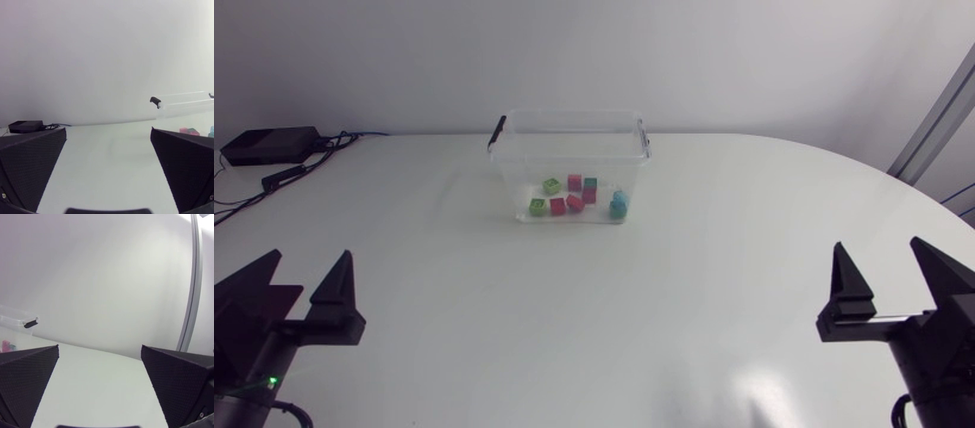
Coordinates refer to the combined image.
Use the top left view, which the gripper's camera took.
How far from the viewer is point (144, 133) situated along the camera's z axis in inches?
24.17

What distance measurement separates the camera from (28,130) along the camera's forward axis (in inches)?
28.50

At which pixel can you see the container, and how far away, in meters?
(191, 110), 0.344 meters

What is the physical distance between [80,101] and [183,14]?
90.2 centimetres

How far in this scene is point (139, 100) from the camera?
78.1 centimetres

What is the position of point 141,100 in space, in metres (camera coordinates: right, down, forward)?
(0.206, -0.036, 0.780)

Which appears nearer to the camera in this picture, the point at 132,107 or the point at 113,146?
the point at 113,146

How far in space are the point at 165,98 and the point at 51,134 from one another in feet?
1.68

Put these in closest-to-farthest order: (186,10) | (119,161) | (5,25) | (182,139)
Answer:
(182,139), (119,161), (186,10), (5,25)

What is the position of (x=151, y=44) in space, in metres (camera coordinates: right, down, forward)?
(0.266, -0.363, 0.703)

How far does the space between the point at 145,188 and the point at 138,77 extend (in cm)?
60.9

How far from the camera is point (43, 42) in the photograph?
2.457 feet

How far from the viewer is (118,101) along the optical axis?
2.600 feet

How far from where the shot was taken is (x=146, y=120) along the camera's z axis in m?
0.78

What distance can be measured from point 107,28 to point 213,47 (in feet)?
2.44

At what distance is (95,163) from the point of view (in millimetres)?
420

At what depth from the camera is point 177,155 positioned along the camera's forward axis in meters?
0.07

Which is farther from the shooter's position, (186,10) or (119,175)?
(186,10)
